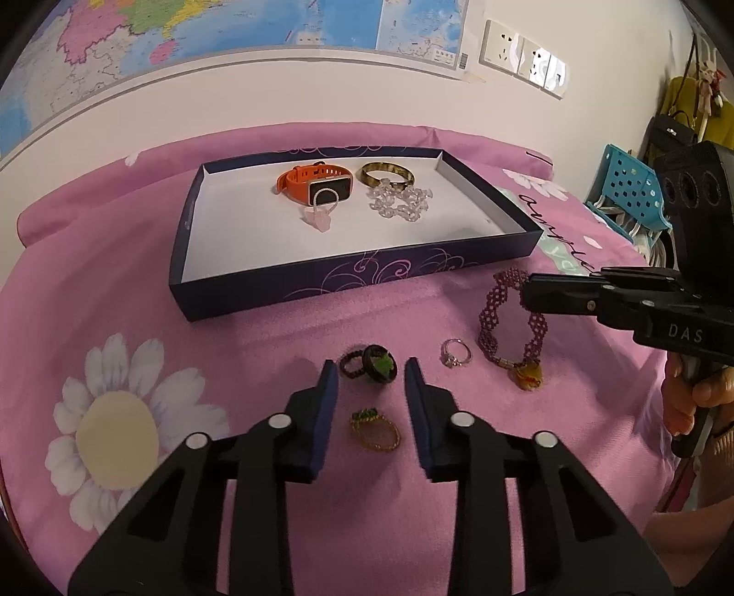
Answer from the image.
Is the dark blue tray at pixel (320, 288) set back farther from the camera than the spot at pixel (500, 98)?
no
Estimate depth: the orange watch at pixel (317, 183). Give it in inches.
roughly 8.9 inches
Distance from camera to the spot at pixel (330, 97) minus distance to the spot at pixel (252, 381): what is it? Give it in inches.
roughly 6.9 inches
How far off is the orange watch at pixel (317, 183) from the dark blue tray at pixel (320, 288)? Give it in inches.
roughly 4.3 inches
Depth to the spot at pixel (478, 421), please. Give it in inches.
roughly 2.9 inches
From where this photo was taken, how far away is the spot at pixel (306, 224)? Give it in inches.
roughly 8.7 inches
How far does the spot at pixel (253, 148) lie from the point of view of this shot? Give it in inches.
roughly 11.7 inches
